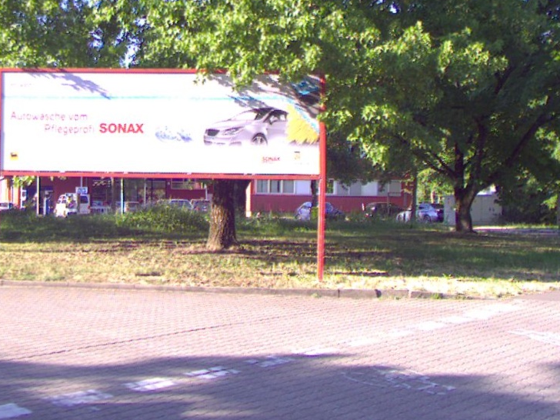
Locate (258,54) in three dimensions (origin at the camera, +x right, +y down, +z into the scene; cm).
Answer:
(-32, -215, 1114)

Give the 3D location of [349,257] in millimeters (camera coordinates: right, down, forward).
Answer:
(1271, 881, 15673)

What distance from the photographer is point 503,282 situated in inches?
501

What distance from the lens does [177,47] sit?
12162mm

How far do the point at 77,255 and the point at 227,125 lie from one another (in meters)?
4.10

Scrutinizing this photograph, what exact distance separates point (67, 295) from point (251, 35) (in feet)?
14.2

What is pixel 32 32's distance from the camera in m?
12.0

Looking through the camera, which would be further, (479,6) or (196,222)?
(196,222)

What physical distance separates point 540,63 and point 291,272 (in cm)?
1257

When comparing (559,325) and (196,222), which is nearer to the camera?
(559,325)

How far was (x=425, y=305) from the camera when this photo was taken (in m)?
10.8

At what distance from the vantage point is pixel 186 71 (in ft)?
39.1

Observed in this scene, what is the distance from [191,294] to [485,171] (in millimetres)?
15771

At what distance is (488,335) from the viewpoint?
9.00 meters

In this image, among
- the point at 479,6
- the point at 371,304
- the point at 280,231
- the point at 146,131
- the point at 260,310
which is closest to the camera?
the point at 260,310

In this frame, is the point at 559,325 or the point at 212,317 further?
the point at 559,325

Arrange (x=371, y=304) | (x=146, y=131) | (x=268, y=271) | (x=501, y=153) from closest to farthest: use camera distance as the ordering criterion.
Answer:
1. (x=371, y=304)
2. (x=146, y=131)
3. (x=268, y=271)
4. (x=501, y=153)

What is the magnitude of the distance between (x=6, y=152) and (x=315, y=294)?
5.13 m

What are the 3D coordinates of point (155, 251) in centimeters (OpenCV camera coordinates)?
(-240, 79, 1477)

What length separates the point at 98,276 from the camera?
447 inches

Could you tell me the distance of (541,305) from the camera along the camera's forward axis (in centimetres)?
1151

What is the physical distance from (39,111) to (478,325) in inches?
267

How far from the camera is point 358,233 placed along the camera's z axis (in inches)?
893
